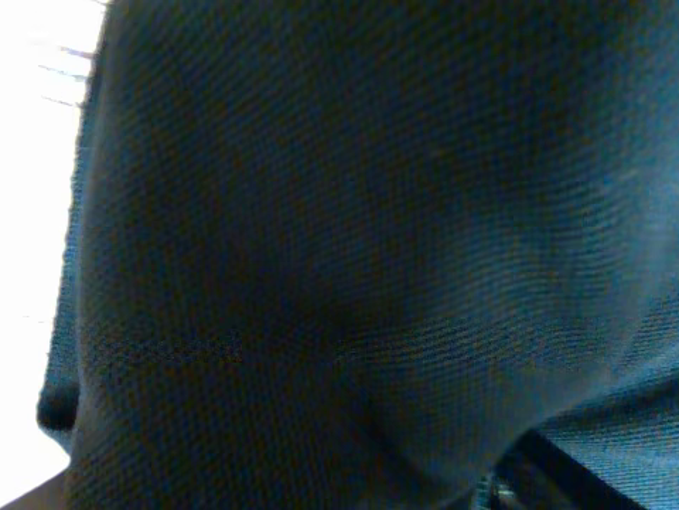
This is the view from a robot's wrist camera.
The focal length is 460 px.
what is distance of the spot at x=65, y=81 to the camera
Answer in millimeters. 75 mm
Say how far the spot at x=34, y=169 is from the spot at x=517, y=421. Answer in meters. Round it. 0.09 m
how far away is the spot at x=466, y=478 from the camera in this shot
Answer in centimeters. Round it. 7 cm
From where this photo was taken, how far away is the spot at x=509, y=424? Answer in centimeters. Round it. 7 cm
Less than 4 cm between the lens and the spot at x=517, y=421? no
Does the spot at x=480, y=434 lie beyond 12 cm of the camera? no
